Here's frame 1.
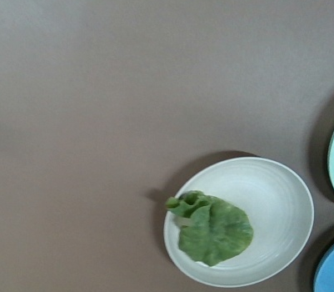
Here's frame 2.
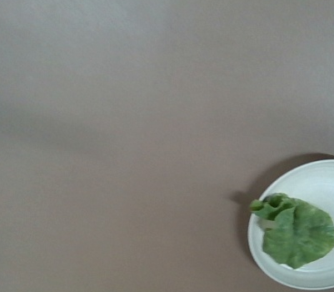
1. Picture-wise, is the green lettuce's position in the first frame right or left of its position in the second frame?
Left.
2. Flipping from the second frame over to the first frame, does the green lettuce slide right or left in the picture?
Left.
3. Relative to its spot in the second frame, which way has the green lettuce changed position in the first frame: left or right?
Left.
